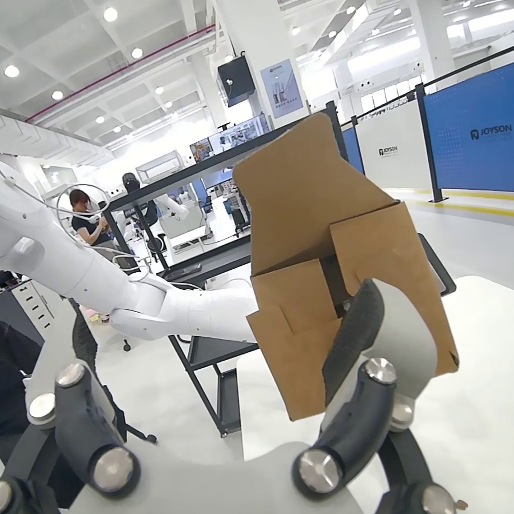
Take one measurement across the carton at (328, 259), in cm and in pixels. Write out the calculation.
Actual size: about 8.0 cm
Edges: (253, 283), (416, 233)
Size in pixels = sqrt((416 - 253)^2 + (283 - 233)^2) = 170 px
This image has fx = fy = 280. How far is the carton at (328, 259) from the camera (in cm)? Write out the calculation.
Depth = focal length * actual size / size in pixels = 280 * 8.0 / 170 = 13.2 cm
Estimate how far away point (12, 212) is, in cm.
34.5
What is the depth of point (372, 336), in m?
0.078
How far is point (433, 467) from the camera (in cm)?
31.5
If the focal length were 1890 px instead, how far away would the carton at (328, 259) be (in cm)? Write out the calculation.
Depth = focal length * actual size / size in pixels = 1890 * 8.0 / 170 = 88.9 cm
